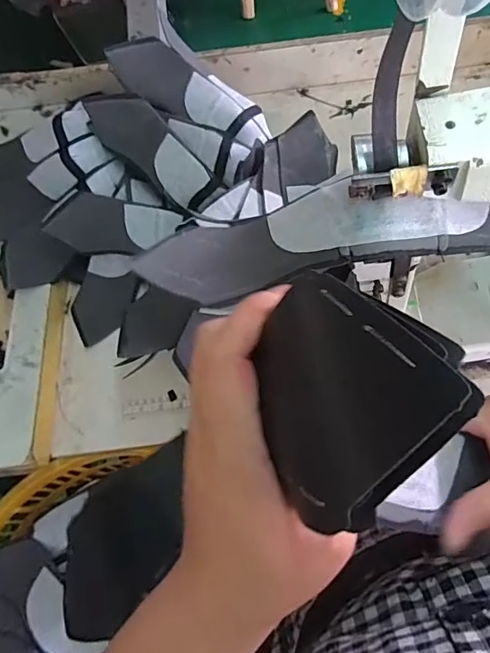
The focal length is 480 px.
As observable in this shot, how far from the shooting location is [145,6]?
1.53m

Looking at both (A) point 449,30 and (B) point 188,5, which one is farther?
(B) point 188,5

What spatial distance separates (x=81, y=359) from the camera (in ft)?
2.36

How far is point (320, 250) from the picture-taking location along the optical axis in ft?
0.97

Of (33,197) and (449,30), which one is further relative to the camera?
(33,197)

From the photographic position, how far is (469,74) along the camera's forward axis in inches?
26.84

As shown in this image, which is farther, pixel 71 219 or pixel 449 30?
pixel 71 219

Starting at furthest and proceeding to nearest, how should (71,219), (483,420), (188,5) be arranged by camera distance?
(188,5)
(71,219)
(483,420)

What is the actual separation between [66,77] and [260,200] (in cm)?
41.1

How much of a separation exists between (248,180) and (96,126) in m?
0.21

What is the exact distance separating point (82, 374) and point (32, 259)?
16.8cm

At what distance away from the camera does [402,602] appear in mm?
310

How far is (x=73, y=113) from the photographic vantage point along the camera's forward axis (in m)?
0.64

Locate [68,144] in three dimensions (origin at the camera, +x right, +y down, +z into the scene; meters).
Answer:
(-0.212, -0.238, 0.636)

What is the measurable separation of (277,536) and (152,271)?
18.3 centimetres

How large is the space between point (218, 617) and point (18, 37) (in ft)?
7.70

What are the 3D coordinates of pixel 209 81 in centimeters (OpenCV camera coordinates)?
(-4.0, -32.5, 61.1)

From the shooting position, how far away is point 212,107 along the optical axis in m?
0.60

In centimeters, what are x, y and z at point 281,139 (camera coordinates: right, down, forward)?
(5.0, -23.4, 56.7)

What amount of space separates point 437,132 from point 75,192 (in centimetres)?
51.9

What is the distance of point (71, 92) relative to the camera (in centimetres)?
76.5

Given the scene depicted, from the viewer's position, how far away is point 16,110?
0.81 metres

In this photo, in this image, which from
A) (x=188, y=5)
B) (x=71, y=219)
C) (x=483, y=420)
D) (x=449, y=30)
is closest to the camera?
(x=449, y=30)
